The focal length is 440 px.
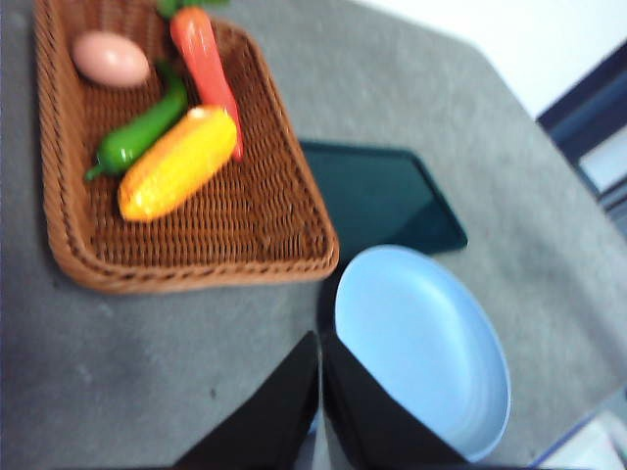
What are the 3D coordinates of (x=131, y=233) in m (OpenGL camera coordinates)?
(-0.140, 0.002, -0.330)

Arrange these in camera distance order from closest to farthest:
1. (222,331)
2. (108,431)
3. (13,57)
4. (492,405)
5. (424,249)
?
(108,431) < (222,331) < (13,57) < (492,405) < (424,249)

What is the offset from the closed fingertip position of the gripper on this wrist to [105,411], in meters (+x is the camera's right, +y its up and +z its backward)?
(-0.130, -0.076, -0.145)

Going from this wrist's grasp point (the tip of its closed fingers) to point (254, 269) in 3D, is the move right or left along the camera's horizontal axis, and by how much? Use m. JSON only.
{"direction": "left", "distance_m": 0.046}

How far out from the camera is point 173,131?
350 millimetres

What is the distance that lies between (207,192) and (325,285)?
13.6cm

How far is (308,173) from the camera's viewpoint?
391 millimetres

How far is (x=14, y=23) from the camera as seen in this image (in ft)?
1.283

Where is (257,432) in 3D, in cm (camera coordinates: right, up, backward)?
(-1.1, -3.3, -7.4)

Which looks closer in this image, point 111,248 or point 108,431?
point 108,431

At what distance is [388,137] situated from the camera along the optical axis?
2.063 ft

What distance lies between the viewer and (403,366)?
0.405 metres

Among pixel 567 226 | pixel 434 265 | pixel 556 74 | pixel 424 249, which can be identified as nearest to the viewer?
pixel 434 265

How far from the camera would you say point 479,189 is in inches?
27.06

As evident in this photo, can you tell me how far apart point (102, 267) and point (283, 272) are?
0.382ft

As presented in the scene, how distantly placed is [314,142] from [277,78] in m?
0.110

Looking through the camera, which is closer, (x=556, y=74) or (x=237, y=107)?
(x=237, y=107)

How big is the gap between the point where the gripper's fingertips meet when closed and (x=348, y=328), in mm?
272

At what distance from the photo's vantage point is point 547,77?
135.2cm

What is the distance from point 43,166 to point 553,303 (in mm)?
613

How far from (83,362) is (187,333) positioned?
68 millimetres

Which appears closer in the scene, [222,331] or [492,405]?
[222,331]

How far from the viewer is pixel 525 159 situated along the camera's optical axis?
860 millimetres

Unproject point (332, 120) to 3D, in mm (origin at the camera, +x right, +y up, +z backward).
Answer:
(15, 148, -575)

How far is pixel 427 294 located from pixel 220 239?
0.758 feet

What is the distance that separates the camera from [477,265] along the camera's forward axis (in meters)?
0.567

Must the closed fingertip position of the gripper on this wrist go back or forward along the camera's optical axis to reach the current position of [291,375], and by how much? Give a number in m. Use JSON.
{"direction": "back", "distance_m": 0.029}
